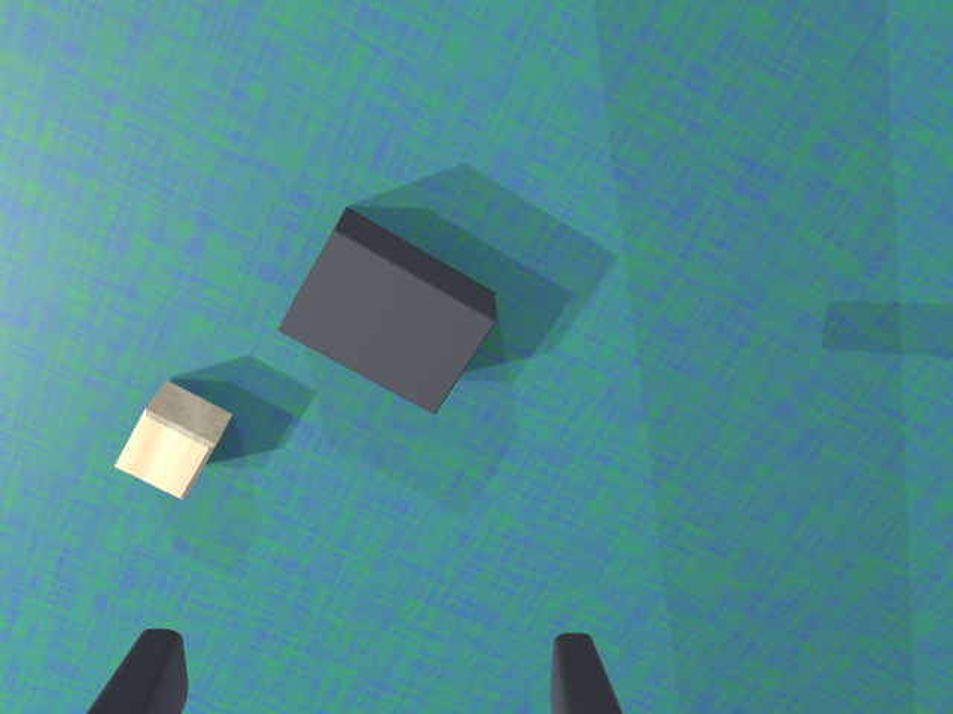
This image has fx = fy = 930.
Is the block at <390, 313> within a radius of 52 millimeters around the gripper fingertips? no
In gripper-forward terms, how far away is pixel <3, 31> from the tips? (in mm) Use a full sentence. The axial distance from the jaws to pixel <3, 31> is 135 millimeters.
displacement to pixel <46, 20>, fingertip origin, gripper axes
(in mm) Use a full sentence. My fingers reach pixel <46, 20> once I move 83 millimeters to the left, 70 millimeters up and 135 millimeters forward.
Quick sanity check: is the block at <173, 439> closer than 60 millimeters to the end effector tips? no
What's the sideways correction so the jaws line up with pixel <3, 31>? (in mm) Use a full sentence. The TCP must translate sideways to align with pixel <3, 31>, by 94 millimeters to the left.
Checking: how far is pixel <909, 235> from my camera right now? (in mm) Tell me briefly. The camera's distance to pixel <909, 235> comes out to 235 millimeters.
